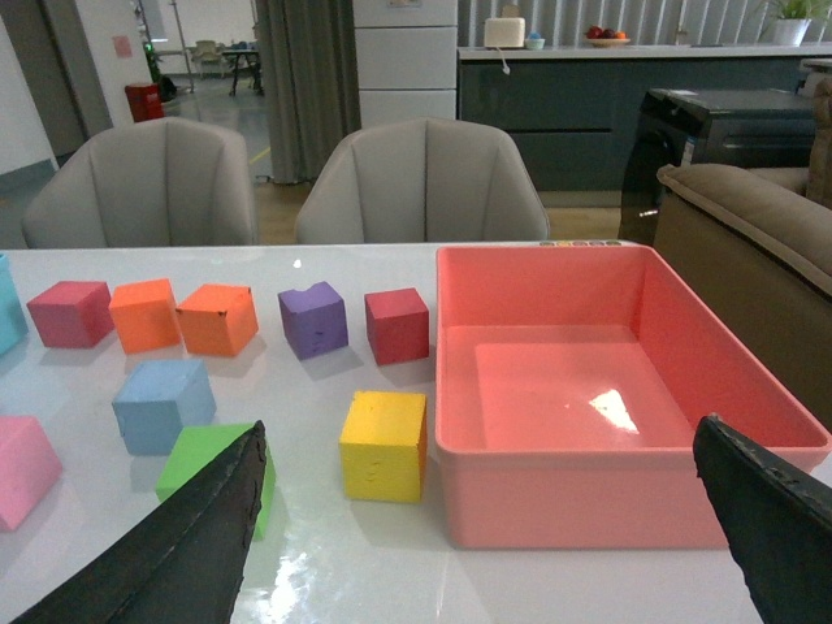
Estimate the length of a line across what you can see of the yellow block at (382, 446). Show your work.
Physical size ~ 8.6 cm
Edge pixels: (382, 391), (382, 501)
Size in the image = 501 - 391 = 110 px
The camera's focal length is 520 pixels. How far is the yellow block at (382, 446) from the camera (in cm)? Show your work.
Depth = focal length * physical size / size in the image = 520 * 8.6 / 110 = 40.7 cm
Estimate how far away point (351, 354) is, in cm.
59.6
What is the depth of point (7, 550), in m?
0.381
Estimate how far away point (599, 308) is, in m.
0.621
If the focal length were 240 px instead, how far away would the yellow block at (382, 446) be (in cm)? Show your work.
Depth = focal length * physical size / size in the image = 240 * 8.6 / 110 = 18.8 cm
